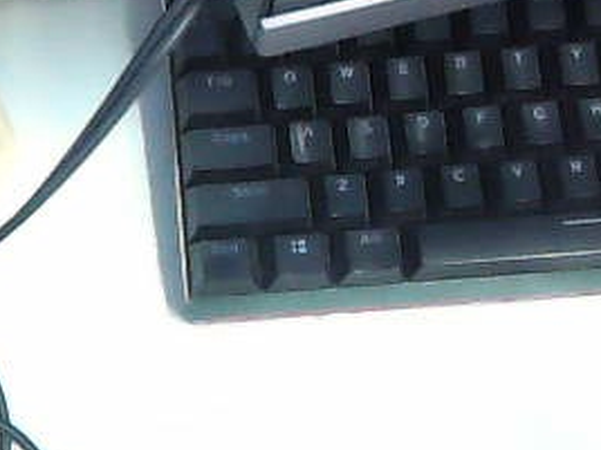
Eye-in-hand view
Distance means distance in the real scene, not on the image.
how far away is point (454, 379) from point (102, 1)
Roughly is fine. Reply in plain English.
The Euclidean distance from point (102, 1) to point (454, 379) measures 0.19 m.
Work out how far point (454, 379) is from the camera's viewpoint. Roughly is fine. Reply in plain English.
From the look of it, point (454, 379) is 0.36 m from the camera.
How far off is point (555, 446) from point (328, 417)? Roughly is fine. Reply in plain English.
The distance separating point (328, 417) and point (555, 446) is roughly 0.08 m.
how far away is point (68, 415) from the camera in this shot
Roughly is fine. Reply in plain English.
The estimated depth of point (68, 415) from the camera is 0.34 m.
Along the viewing direction, how far away is point (555, 446)? Roughly is fine. Reply in plain English.
The depth of point (555, 446) is 0.36 m.
